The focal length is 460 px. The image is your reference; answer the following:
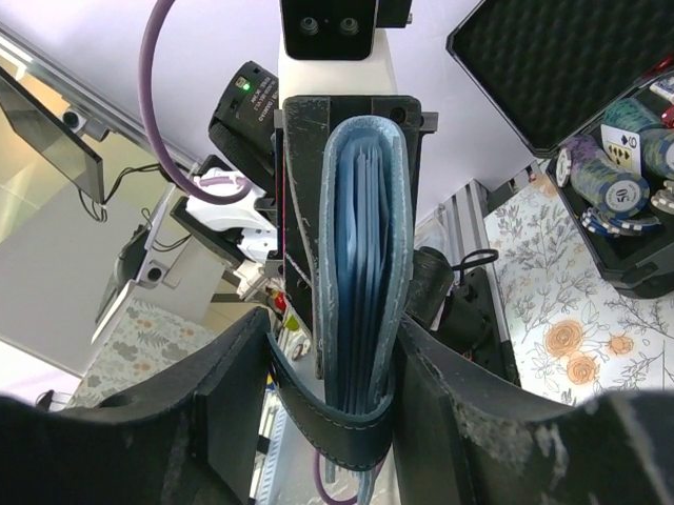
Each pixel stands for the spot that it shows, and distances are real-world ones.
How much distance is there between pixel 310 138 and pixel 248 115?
10.2 cm

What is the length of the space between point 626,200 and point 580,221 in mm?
48

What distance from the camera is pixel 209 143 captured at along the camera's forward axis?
30.45 inches

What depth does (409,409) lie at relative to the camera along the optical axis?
3.41 inches

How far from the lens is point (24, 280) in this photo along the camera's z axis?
6.569ft

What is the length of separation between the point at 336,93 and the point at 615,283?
0.302 m

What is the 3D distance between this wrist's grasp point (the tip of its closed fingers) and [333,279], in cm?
3.8

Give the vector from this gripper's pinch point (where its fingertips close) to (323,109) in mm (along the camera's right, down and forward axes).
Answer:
(-2, -84, 55)

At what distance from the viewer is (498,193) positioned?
2.333 feet

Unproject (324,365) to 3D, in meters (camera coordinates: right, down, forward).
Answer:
(-0.003, 0.030, 0.120)

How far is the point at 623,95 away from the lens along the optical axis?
481 mm

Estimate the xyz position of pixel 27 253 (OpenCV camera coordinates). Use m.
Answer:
(-1.445, 0.002, 2.076)

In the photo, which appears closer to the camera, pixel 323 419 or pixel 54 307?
pixel 323 419

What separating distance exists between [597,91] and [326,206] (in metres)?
0.513

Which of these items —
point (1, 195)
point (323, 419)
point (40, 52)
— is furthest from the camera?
point (1, 195)

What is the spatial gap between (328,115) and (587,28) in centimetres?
45.5

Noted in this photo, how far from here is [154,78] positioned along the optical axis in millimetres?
711

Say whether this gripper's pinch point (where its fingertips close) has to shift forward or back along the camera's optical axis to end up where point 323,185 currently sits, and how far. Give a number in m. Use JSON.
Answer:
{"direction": "back", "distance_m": 0.023}

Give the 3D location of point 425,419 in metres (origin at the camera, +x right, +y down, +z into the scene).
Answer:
(0.014, 0.026, 0.071)

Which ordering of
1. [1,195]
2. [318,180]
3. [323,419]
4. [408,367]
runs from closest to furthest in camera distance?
[408,367] < [323,419] < [318,180] < [1,195]

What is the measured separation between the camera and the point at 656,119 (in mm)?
418

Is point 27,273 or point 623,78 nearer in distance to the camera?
point 623,78

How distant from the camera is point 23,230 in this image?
2.129m

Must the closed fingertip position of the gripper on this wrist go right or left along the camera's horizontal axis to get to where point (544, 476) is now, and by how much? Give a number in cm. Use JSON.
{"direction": "right", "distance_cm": 2.3}

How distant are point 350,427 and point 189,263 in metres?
0.815

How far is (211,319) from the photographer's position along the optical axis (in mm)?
2716

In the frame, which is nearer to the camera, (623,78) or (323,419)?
(323,419)
